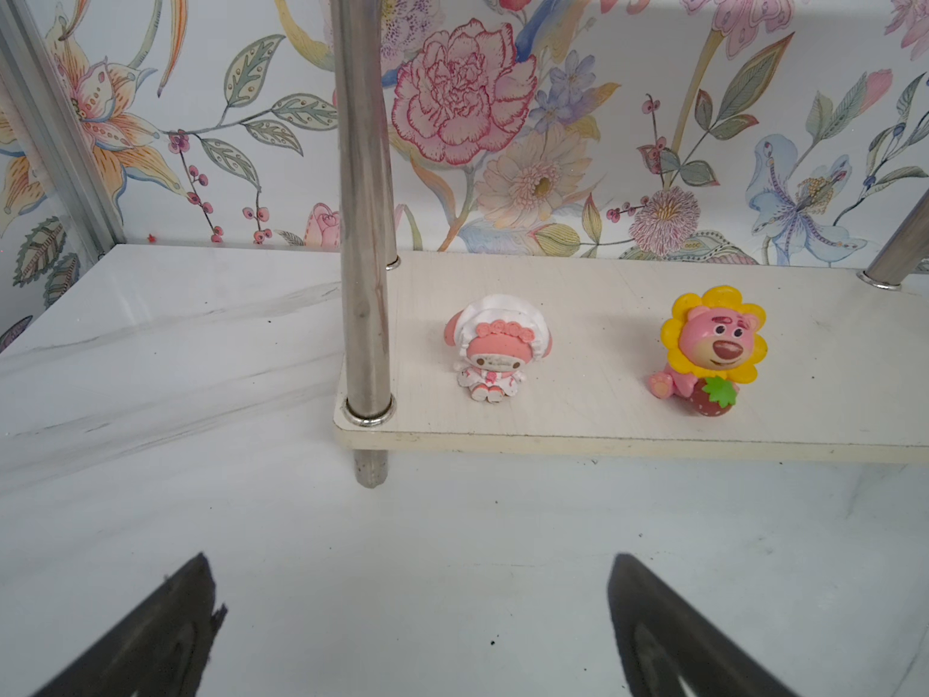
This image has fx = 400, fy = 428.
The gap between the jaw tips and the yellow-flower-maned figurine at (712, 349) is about 8.5 inches.
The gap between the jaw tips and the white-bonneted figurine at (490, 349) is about 5.4 inches.
